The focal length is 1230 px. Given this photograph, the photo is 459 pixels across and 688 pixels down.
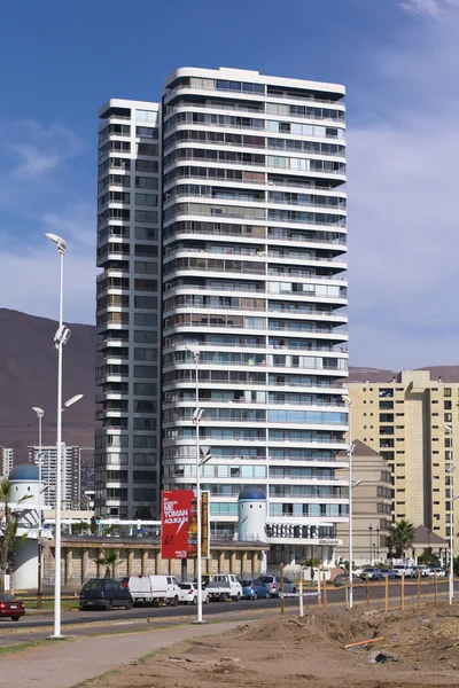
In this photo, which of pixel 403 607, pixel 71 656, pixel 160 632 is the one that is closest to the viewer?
pixel 71 656

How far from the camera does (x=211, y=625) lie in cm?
5581

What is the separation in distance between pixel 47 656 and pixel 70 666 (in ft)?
10.4

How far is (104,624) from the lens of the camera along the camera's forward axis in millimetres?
56875

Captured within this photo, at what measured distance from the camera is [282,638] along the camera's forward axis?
46844 mm

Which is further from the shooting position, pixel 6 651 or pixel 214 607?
pixel 214 607

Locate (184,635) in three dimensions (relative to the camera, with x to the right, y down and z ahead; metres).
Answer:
(-1.75, 11.26, 47.50)

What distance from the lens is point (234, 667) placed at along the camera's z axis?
36.2 m

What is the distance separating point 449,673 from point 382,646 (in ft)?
30.1

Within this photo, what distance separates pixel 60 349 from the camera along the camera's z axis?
158ft

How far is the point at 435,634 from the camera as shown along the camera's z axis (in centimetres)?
4981

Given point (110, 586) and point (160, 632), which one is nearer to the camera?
point (160, 632)

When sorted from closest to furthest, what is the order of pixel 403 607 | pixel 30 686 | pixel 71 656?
pixel 30 686 → pixel 71 656 → pixel 403 607

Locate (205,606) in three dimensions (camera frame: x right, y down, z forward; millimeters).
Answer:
(-1518, 16917, 79500)

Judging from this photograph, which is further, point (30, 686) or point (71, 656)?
point (71, 656)

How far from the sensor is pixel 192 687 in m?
31.2

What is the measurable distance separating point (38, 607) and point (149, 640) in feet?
102

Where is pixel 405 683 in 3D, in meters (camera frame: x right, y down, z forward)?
(4.98, 9.61, 34.81)

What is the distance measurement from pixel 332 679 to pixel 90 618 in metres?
30.0

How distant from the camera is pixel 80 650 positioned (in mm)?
39219

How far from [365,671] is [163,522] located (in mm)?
26960

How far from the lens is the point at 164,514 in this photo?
65.1 m

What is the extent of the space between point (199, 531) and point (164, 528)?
417cm
